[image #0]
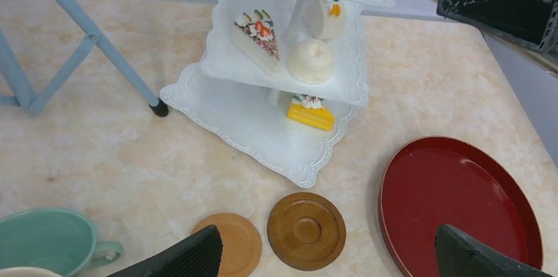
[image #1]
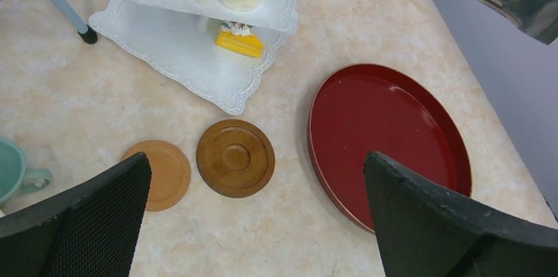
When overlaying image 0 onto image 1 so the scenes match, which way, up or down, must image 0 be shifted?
up

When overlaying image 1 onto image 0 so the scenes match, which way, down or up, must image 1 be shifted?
down

